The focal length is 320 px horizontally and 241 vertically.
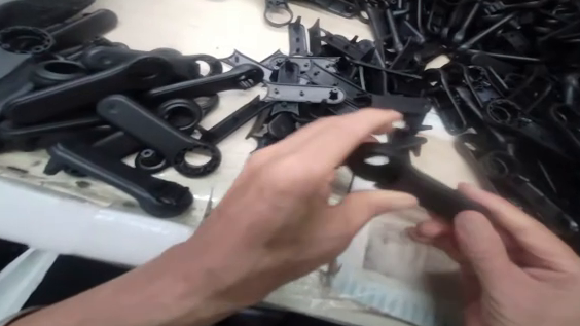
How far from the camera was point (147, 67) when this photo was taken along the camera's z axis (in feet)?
0.733

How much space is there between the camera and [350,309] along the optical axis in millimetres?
246

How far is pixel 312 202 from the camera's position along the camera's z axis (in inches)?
6.15

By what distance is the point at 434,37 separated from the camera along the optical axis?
331 millimetres

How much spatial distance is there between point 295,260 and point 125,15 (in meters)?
0.329

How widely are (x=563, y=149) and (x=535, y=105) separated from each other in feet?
0.188

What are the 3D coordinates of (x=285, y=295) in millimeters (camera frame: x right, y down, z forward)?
(-1, 105, 245)

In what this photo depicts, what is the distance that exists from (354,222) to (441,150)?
18.3 centimetres

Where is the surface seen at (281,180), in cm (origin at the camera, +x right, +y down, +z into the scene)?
(-0.3, 0.9, 14.6)

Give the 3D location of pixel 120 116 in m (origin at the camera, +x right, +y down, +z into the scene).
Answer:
(-0.110, -0.042, 0.220)

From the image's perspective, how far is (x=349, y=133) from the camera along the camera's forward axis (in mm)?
154

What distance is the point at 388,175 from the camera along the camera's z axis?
18.5 cm

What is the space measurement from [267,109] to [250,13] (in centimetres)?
17.7

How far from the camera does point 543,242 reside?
0.186 m

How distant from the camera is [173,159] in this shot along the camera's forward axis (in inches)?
9.47

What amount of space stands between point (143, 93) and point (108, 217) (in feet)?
0.342

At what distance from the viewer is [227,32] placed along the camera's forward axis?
0.312 metres
